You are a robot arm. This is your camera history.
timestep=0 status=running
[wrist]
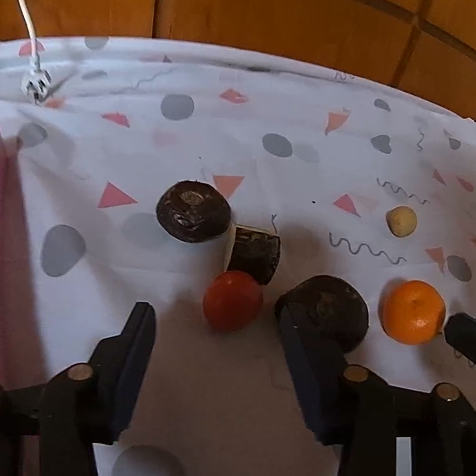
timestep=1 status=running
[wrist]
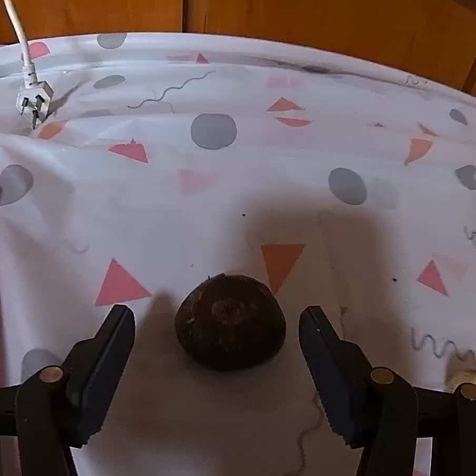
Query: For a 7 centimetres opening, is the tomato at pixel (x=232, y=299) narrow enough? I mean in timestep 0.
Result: Yes
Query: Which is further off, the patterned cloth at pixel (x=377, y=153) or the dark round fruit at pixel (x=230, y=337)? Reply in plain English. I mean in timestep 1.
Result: Of the patterned cloth at pixel (x=377, y=153) and the dark round fruit at pixel (x=230, y=337), the more remote from the camera is the patterned cloth.
